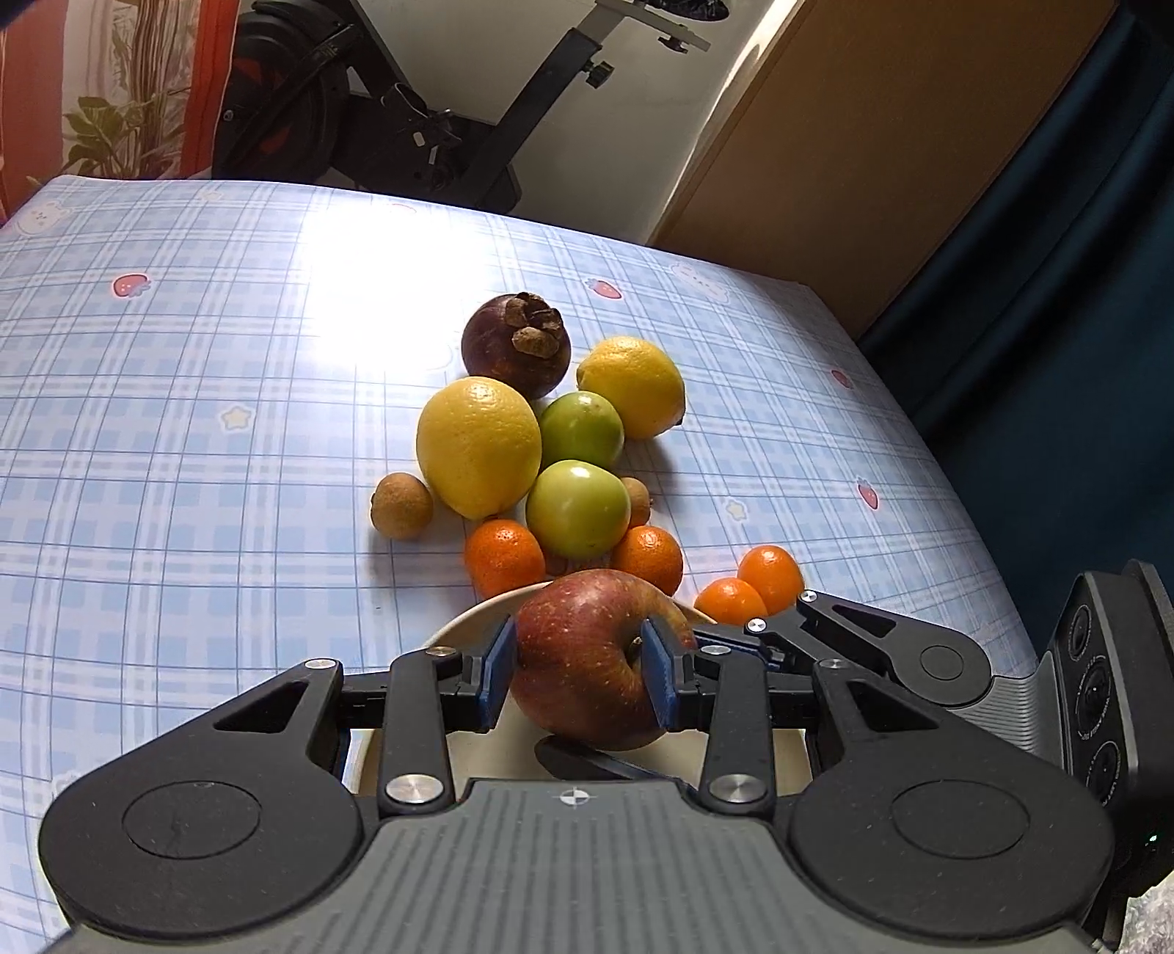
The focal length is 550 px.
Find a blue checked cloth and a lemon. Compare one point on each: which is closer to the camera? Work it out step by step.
Blue checked cloth: pixel (221, 362), depth ~ 24.3 cm
Lemon: pixel (478, 439), depth ~ 21.8 cm
Depths: 21.8 < 24.3
Answer: lemon
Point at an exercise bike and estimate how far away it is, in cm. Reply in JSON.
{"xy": [291, 114], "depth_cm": 77.9}
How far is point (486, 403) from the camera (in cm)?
22.3
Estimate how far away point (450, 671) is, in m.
0.101
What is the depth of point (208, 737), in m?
0.061
